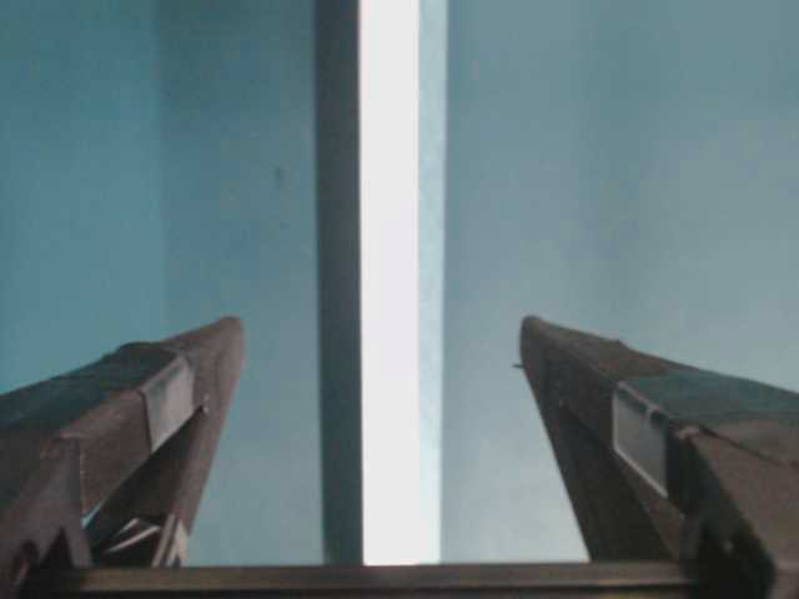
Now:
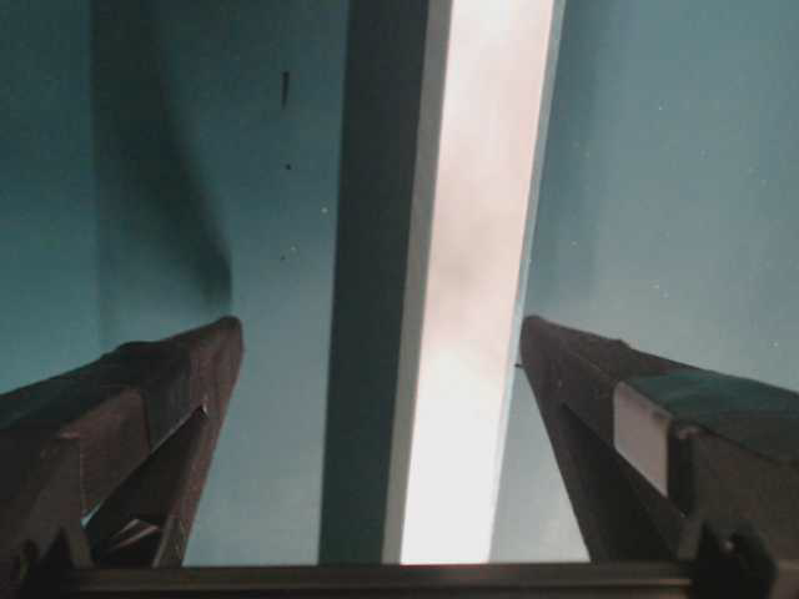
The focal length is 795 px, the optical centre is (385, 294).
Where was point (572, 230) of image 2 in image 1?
[478, 241]
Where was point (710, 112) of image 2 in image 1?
[560, 157]
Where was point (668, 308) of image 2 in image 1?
[551, 291]
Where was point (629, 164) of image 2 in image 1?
[511, 195]
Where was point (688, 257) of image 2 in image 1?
[559, 254]
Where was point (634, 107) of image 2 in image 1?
[509, 158]
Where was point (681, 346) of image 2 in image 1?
[563, 316]
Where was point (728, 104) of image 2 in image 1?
[571, 151]
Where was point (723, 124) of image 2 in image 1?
[570, 164]
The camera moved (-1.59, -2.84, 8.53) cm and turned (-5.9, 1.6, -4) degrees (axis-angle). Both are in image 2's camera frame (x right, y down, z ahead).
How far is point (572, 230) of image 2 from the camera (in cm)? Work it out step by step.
Match in image 1: (478, 241)
Lens distortion: small
Without the rotation = (478, 241) rotated by (5.9, -1.6, 4) degrees = (463, 164)
Shift in x = 463 - 572 = -109 px
Pixels from centre = 463 - 385 = 78 px
Depth = (focal length * move right - pixels from centre * move ahead) / shift = (795 * (-1.59) - 78 * 8.53) / (-109) = (-1264.05 - 665.34) / (-109) = -1929.39 / (-109) = 17.7 cm
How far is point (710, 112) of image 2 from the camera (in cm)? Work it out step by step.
Match in image 1: (560, 157)
Lens distortion: small
Without the rotation = (560, 157) rotated by (5.9, -1.6, 4) degrees = (553, 84)
Shift in x = 553 - 710 = -157 px
Pixels from centre = 553 - 385 = 168 px
Depth = (focal length * move right - pixels from centre * move ahead) / shift = (795 * (-1.59) - 168 * 8.53) / (-157) = (-1264.05 - 1433.04) / (-157) = -2697.09 / (-157) = 17.2 cm
